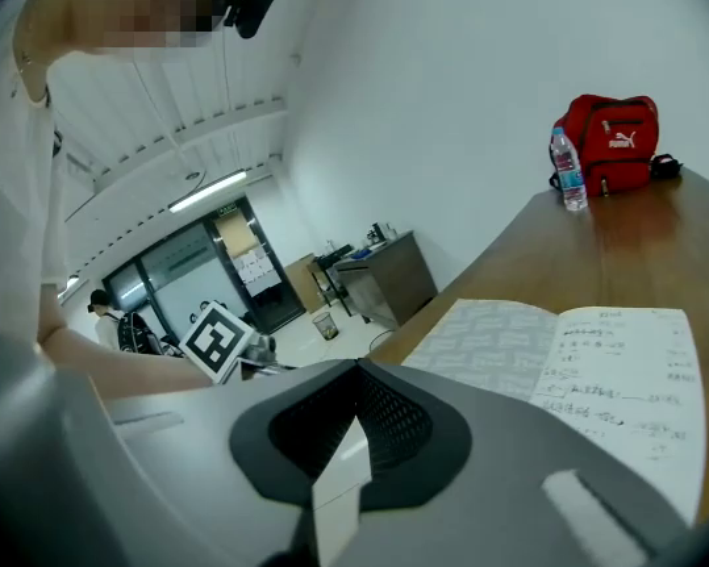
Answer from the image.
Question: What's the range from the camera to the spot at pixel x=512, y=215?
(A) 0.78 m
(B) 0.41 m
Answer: (A) 0.78 m

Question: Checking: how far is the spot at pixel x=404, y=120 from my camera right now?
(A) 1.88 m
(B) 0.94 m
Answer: (B) 0.94 m

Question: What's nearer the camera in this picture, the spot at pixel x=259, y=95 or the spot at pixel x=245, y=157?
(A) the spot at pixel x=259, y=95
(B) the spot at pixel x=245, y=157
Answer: (A) the spot at pixel x=259, y=95

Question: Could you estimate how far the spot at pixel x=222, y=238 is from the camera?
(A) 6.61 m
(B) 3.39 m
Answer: (B) 3.39 m

